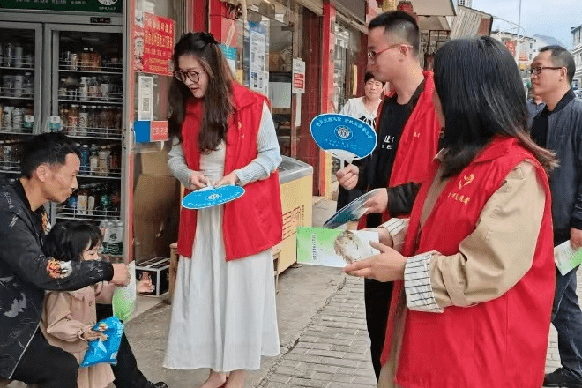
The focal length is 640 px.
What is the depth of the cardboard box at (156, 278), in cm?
511.3
